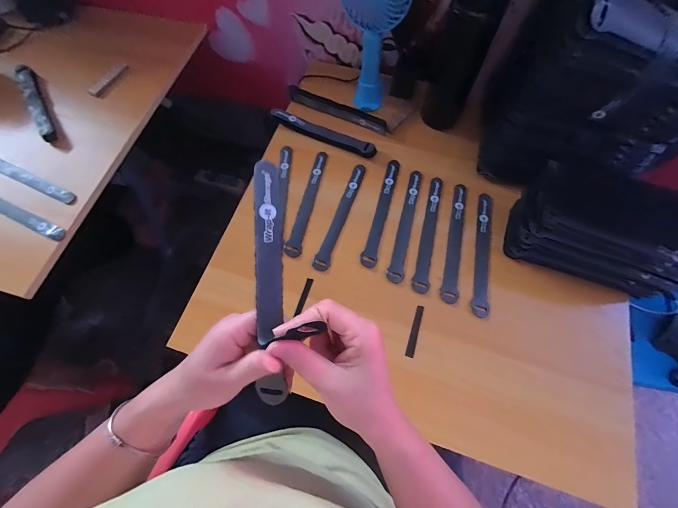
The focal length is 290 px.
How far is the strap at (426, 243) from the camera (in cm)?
44.3
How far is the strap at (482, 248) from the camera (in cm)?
42.9
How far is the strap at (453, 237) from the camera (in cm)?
43.6
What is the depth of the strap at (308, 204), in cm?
46.7
